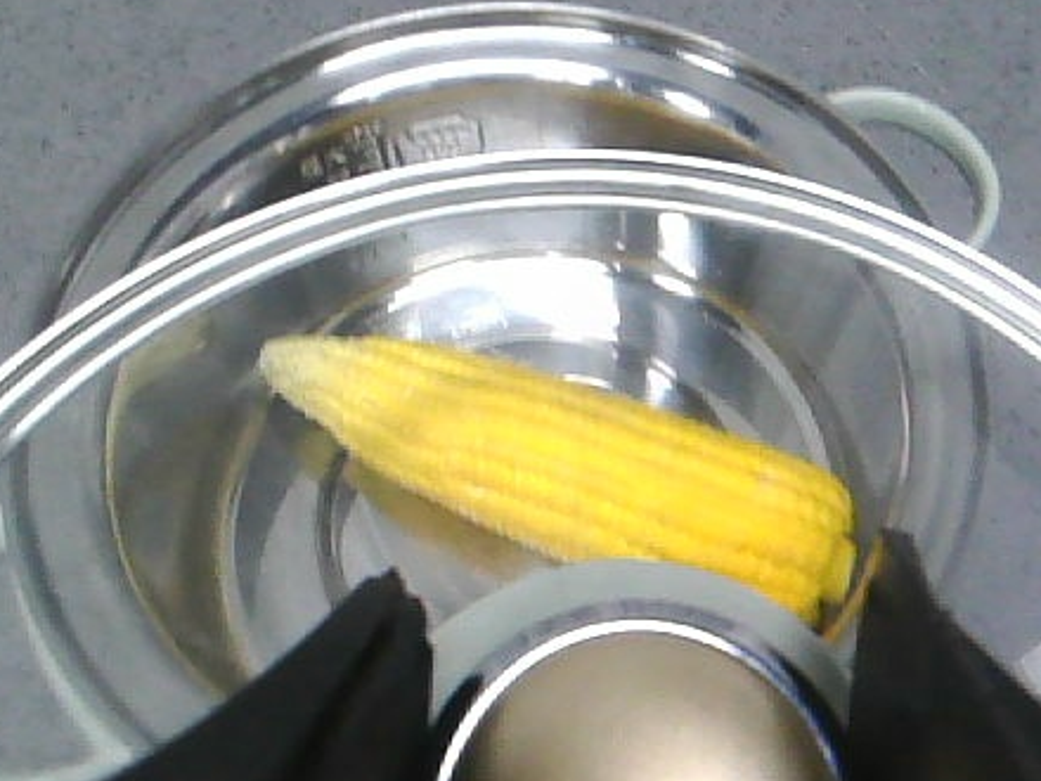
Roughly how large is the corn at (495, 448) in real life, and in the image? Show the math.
Actual size ~ 15.9 cm
Opposite edges: (266, 378), (852, 557)
Size in pixels = sqrt((852 - 266)**2 + (557 - 378)**2) = 613 px
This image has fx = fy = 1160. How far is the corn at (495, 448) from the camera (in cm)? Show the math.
Depth = focal length * actual size / size in pixels = 1160 * 15.9 / 613 = 30.1 cm
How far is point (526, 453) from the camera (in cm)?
28.8
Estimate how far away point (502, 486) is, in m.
0.288
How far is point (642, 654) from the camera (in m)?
0.108
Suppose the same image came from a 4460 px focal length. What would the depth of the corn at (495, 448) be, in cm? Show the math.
Depth = focal length * actual size / size in pixels = 4460 * 15.9 / 613 = 115.7 cm
